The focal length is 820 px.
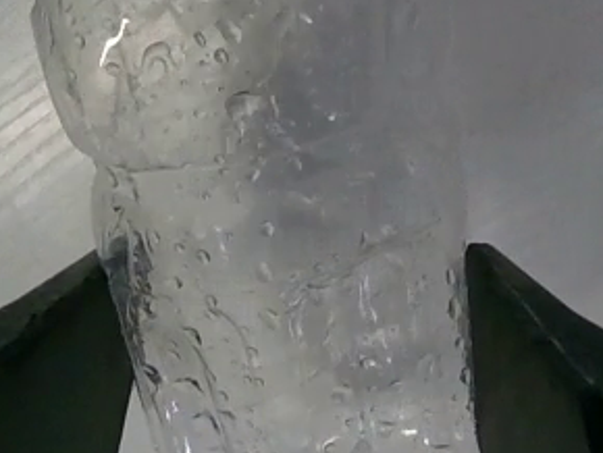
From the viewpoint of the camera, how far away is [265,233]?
0.14 metres

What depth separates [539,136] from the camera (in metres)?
0.17

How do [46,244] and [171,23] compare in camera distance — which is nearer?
[171,23]

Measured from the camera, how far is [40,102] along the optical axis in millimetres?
182

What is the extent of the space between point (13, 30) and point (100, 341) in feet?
0.27

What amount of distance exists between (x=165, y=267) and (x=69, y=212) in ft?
0.19

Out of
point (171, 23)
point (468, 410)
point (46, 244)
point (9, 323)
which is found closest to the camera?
point (9, 323)

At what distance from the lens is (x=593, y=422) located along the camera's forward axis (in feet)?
0.24

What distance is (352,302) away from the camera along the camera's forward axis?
0.15 m

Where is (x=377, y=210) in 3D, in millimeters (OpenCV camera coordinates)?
(14, -3, 147)

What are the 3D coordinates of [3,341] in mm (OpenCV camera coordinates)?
(-35, 13, 99)

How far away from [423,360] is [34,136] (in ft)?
0.33

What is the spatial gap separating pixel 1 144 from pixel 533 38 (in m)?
0.12

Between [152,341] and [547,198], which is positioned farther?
[547,198]

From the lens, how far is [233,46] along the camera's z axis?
13.5 cm

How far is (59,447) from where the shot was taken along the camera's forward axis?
0.11m

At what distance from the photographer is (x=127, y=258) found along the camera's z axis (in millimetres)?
142
